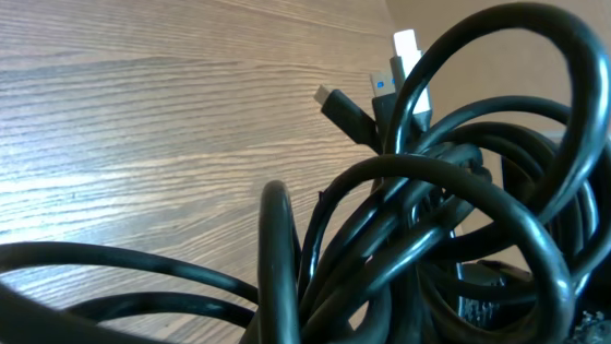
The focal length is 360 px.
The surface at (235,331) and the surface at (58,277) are one hundred seventy-seven millimetres apart.
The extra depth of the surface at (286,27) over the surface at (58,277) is two hundred eighty-four millimetres.
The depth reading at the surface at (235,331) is three hundred seventy-eight millimetres.
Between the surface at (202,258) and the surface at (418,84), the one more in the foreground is the surface at (418,84).
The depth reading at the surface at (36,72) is three hundred twenty-two millimetres.
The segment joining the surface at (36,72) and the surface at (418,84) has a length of three hundred fifty-three millimetres.
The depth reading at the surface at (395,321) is seventy-nine millimetres.
